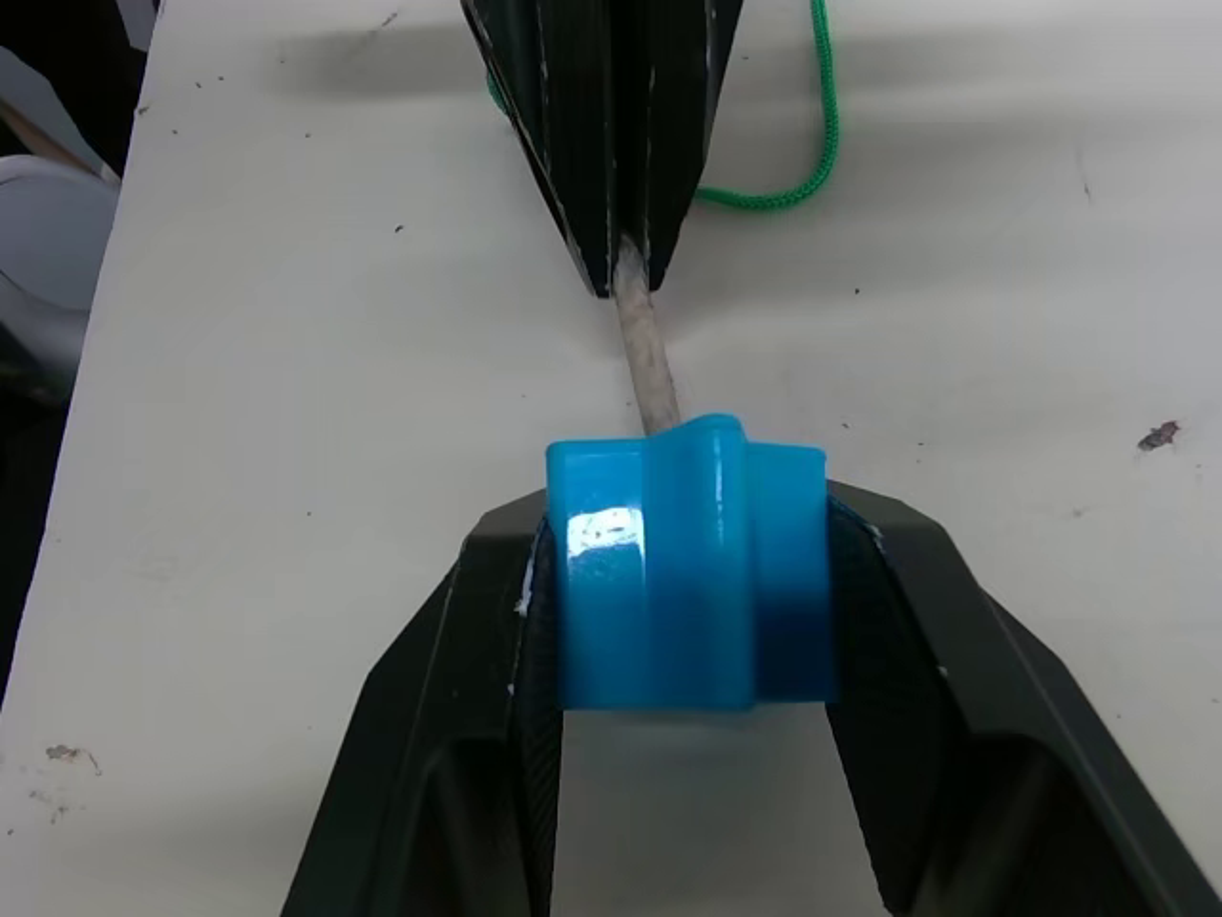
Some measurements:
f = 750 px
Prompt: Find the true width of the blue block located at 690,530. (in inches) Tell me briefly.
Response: Something like 1.1 in.

